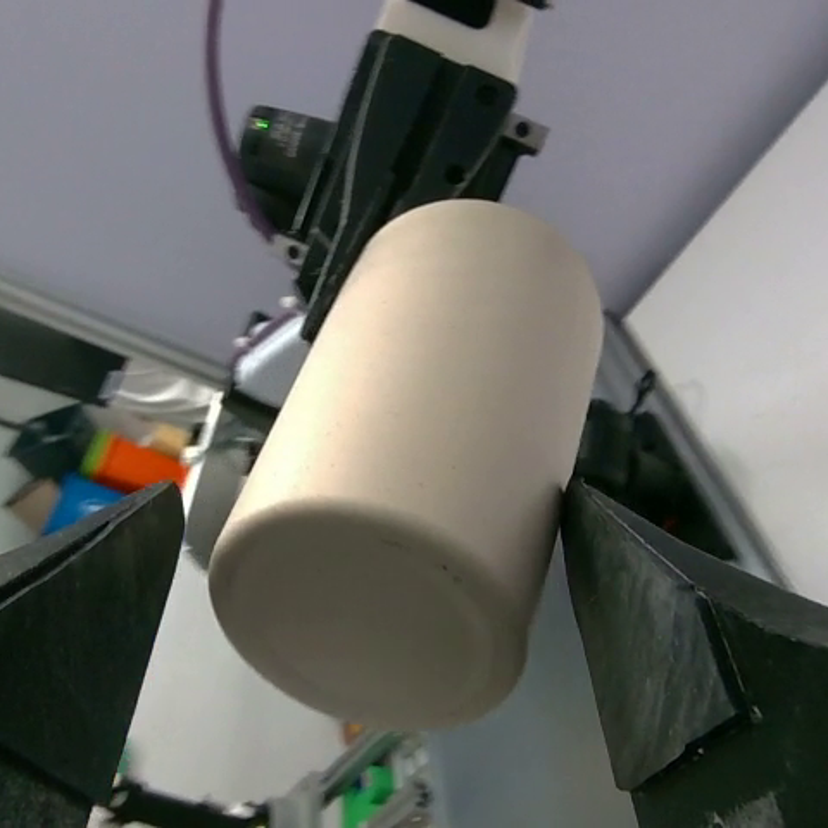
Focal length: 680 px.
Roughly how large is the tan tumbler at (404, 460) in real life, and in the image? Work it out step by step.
Real size ≈ 12.8 cm
Edge pixels: (341, 716), (469, 200)
Size in the image = √((469 − 341)² + (716 − 200)²) = 532 px
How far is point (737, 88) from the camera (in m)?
0.72
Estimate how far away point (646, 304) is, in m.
0.81
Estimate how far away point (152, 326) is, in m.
0.81
